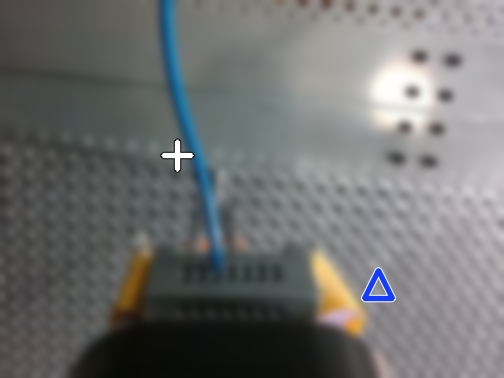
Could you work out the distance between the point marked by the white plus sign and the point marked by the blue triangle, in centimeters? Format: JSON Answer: {"result_cm": 24.1}
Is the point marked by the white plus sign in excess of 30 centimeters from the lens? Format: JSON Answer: {"result": true}
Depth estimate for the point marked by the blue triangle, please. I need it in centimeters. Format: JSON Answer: {"result_cm": 48.8}
